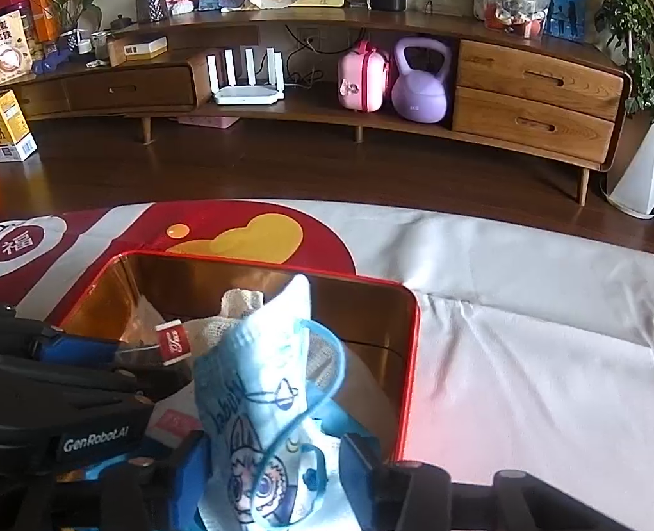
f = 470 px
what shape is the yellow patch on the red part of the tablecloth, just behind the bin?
it looks like a rounded, cloud-like blob.

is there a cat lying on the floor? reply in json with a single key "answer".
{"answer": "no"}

What's the distance between the spot at pixel (260, 408) and the long sideboard at pixel (530, 88)? Roughly is fine. Reply in plain English.
Best guess: 1.4 meters.

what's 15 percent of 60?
it's 9

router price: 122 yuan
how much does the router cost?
the router costs 122 yuan.

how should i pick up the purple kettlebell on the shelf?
grip it firmly by the top handle and lift it slowly, since it may be heavy.

camera-to-long sideboard at pixel (530, 88) minus camera-to-spot at pixel (260, 408)? Roughly is fine. Reply in plain English.
That's about 1.1 meters.

Distance between the point at (332, 79) and the point at (527, 245) please
Roughly is fine. Reply in plain English.
It comes to 1.5 meters.

